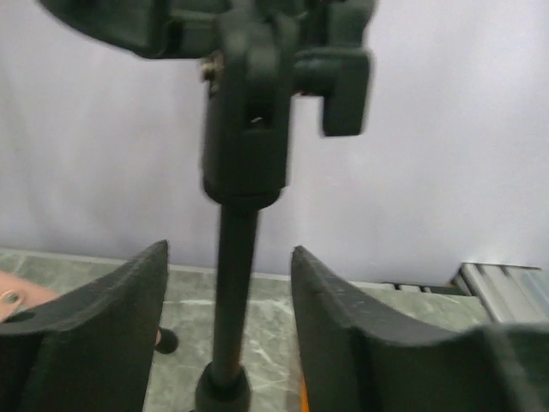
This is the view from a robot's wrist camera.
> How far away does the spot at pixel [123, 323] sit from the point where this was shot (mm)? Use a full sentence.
The depth of the spot at pixel [123, 323] is 88 mm.
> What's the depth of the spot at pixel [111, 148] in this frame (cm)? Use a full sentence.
Looking through the camera, the spot at pixel [111, 148] is about 34.2 cm away.
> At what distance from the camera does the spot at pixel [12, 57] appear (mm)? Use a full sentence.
The distance from the camera to the spot at pixel [12, 57] is 289 mm.
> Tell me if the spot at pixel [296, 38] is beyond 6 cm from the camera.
Yep
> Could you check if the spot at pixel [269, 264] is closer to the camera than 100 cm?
Yep
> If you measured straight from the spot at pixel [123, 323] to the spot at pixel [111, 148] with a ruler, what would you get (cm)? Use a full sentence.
In the real scene, the spot at pixel [123, 323] and the spot at pixel [111, 148] are separated by 29.2 cm, point to point.
